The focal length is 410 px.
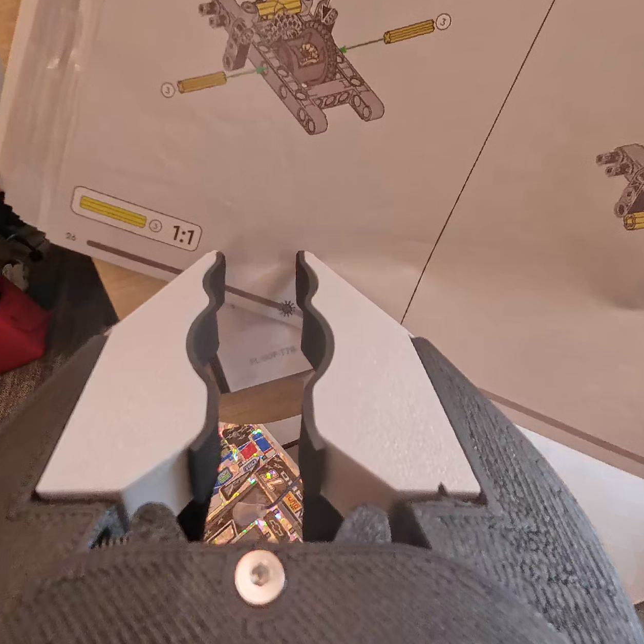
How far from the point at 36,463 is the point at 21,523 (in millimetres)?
10

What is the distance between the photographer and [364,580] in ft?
0.175

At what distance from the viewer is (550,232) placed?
145mm

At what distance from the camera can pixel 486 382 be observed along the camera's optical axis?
154mm

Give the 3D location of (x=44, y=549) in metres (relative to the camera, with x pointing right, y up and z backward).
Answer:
(-0.038, -0.031, -0.053)

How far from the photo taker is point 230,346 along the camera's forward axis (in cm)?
15.5

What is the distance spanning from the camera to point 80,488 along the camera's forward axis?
0.200 feet

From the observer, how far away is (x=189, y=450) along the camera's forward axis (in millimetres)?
68

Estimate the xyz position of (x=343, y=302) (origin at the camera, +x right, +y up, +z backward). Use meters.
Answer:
(0.005, 0.006, -0.108)

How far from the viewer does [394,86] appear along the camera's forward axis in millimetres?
133

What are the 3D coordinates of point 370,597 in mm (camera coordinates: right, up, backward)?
(5, -32, -52)

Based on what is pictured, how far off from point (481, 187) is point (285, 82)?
73mm

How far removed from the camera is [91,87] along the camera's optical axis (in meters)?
0.123

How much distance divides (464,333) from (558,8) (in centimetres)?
10.1

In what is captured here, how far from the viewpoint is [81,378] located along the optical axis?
0.255 ft
